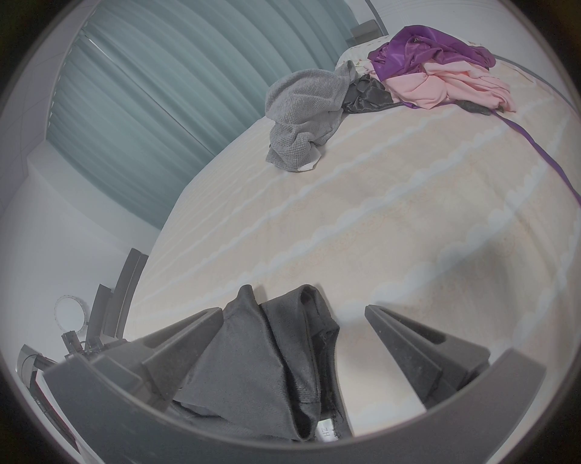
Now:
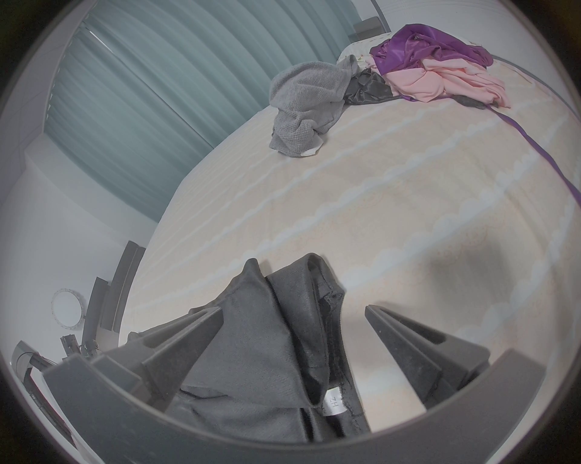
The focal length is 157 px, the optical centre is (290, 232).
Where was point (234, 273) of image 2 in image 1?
[230, 297]
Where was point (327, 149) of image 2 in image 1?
[325, 163]
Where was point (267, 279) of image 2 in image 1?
[261, 308]
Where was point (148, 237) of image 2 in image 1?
[151, 246]
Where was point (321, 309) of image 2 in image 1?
[314, 345]
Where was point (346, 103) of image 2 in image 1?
[344, 112]
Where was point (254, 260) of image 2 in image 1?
[248, 286]
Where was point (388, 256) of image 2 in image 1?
[387, 289]
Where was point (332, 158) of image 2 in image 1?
[330, 174]
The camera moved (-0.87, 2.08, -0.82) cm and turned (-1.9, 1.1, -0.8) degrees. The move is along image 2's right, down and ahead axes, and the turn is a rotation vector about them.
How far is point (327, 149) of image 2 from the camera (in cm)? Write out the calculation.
Same point in image 1: (325, 163)
Lens distortion: too large to triangulate
Depth ≈ 22.0 cm
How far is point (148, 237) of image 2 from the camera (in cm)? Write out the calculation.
Same point in image 1: (151, 246)
Lens distortion: too large to triangulate
Depth ≈ 182.3 cm
